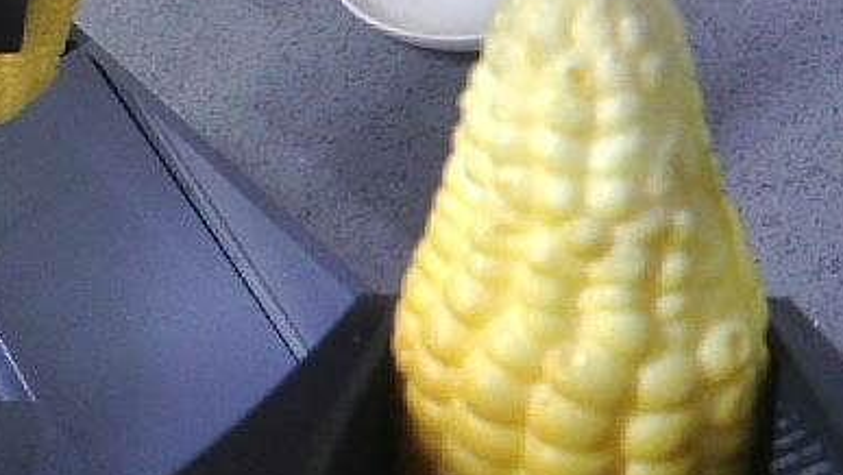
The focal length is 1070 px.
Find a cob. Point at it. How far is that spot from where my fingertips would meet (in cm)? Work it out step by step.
Where the fingertips would meet: at (576, 373), depth ≈ 12.0 cm
Cob: at (582, 319), depth ≈ 8.9 cm
Forward = object depth - fingertip depth = 8.9 - 12.0 = -3.1 cm
Right of the fingertips ≈ 0.0 cm
Down from the fingertips ≈ -1.2 cm
Distance = √(forward² + right² + down²) = √((-3.1)² + 0.0² + (-1.2)²) = 3.3 cm
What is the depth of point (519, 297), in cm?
9.0
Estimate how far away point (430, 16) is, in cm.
60.3
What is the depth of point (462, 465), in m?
0.094
